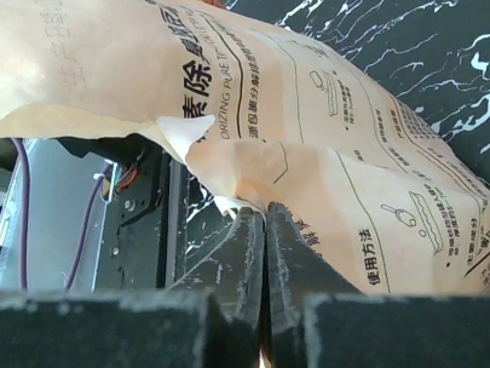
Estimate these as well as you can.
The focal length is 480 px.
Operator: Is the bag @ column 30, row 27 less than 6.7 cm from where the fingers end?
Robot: no
